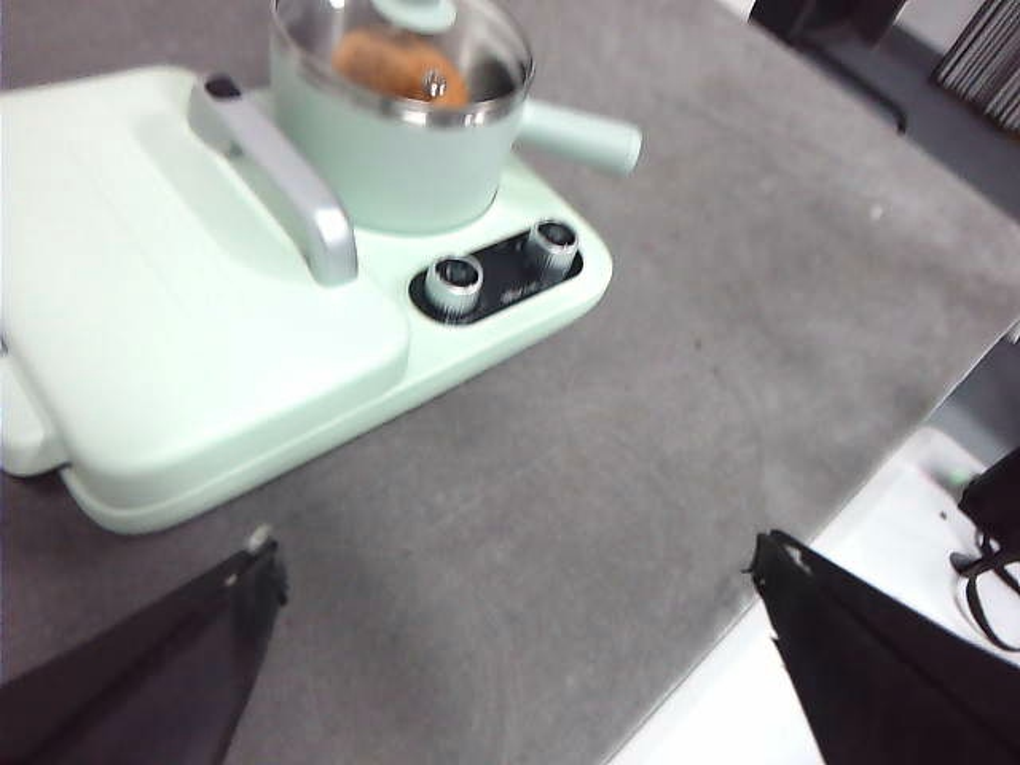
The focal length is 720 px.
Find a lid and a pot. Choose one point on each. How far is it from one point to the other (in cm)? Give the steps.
Lid: pixel (423, 62), depth ≈ 43.1 cm
Pot: pixel (408, 147), depth ≈ 40.5 cm
Difference in the image plane ≈ 5.8 cm
Depth difference = 43.1 - 40.5 = 2.6 cm
Total distance = sqrt(difference in the image plane^2 + depth difference^2) = sqrt(5.8^2 + 2.6^2) = 6.4 cm
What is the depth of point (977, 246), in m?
0.77
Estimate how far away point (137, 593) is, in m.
0.35
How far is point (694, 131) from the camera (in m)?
0.75
